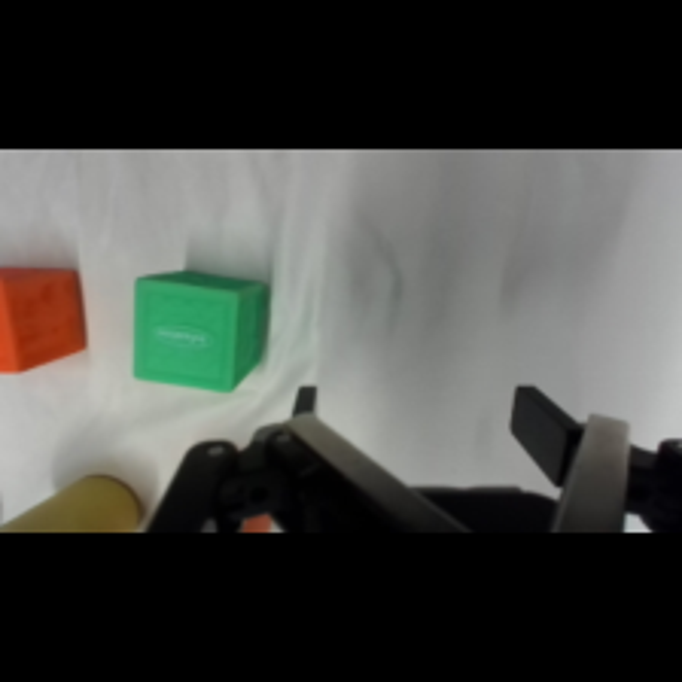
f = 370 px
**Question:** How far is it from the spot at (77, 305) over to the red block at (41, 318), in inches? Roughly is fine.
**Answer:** It's about 1 in.

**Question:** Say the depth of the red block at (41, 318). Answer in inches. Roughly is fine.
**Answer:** Its depth is about 8 in.

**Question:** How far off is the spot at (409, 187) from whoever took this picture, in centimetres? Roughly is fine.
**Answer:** That's 21 cm.

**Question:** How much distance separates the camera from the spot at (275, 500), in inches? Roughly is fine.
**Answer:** Approximately 4 in.

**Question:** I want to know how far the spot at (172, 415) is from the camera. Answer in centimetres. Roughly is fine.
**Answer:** It's 25 cm away.

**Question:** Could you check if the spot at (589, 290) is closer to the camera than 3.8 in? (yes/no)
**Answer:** no

